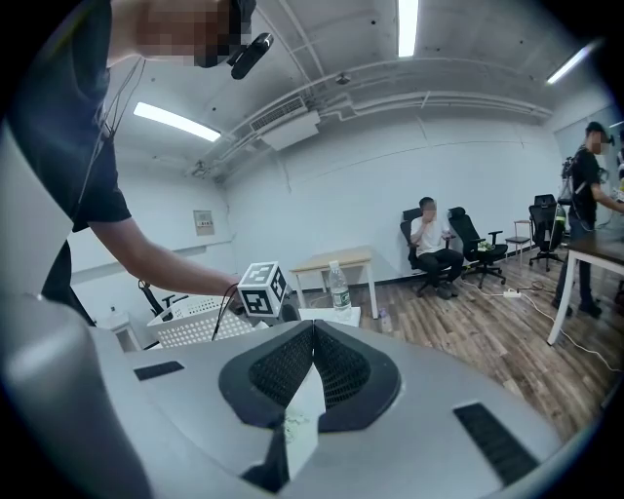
**Question:** How far from the camera would you say pixel (x=176, y=224) is in m? Answer in JSON.
**Answer:** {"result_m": 2.18}

**Question:** Hey, which is nearer the camera, pixel (x=320, y=187) or pixel (x=399, y=195)? Answer in JSON.
**Answer:** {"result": "pixel (x=399, y=195)"}

**Question:** Could you figure out which of pixel (x=252, y=217) and pixel (x=389, y=122) is farther away? Answer in JSON.
**Answer:** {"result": "pixel (x=252, y=217)"}

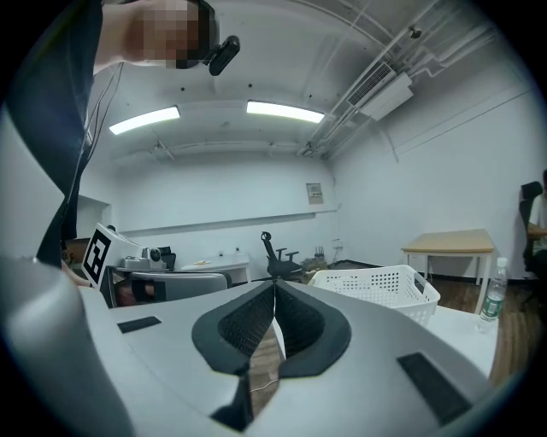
**Question:** How far from the camera would you say pixel (x=344, y=222) is in m? Answer in JSON.
**Answer:** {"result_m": 3.15}

**Question:** Hey, which is nearer the camera, pixel (x=201, y=195) or pixel (x=335, y=219)? Answer in JSON.
**Answer:** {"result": "pixel (x=201, y=195)"}

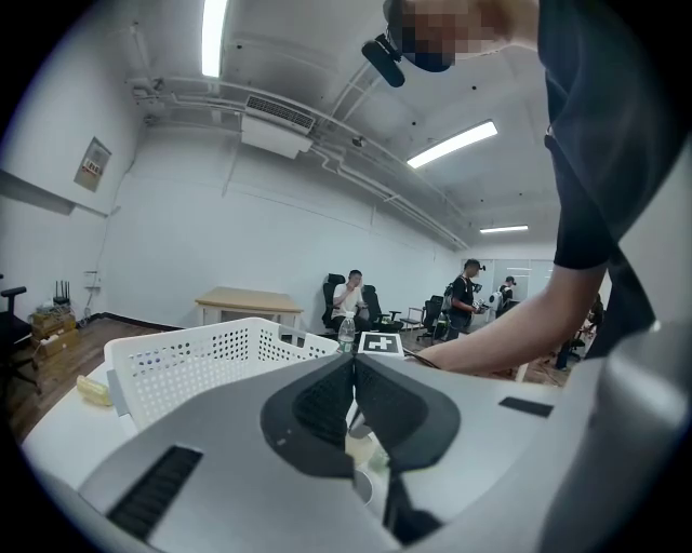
**Question:** How far from the camera would you say pixel (x=483, y=177) is in m? Answer in JSON.
**Answer:** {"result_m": 2.56}

**Question:** Hey, which is nearer the camera, pixel (x=277, y=142) or pixel (x=477, y=161)? Answer in JSON.
**Answer:** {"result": "pixel (x=277, y=142)"}

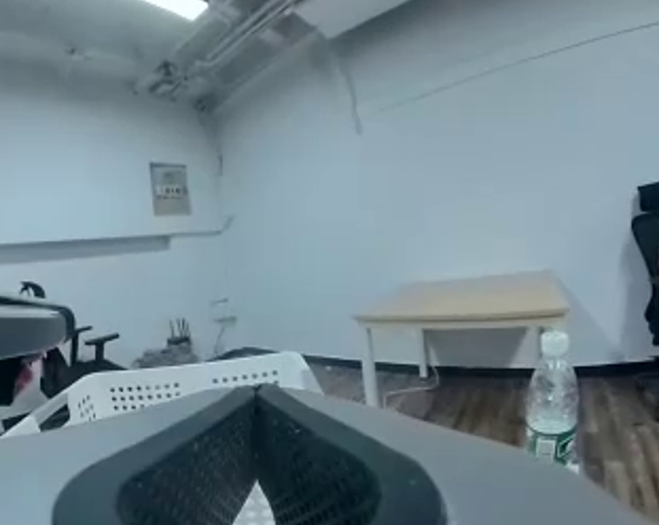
**Question:** How far from the camera would you say pixel (x=232, y=191) is in m? Answer in JSON.
**Answer:** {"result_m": 3.44}

**Question:** Hey, which is nearer the camera, pixel (x=242, y=308) or pixel (x=134, y=329)? Answer in JSON.
**Answer:** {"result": "pixel (x=134, y=329)"}

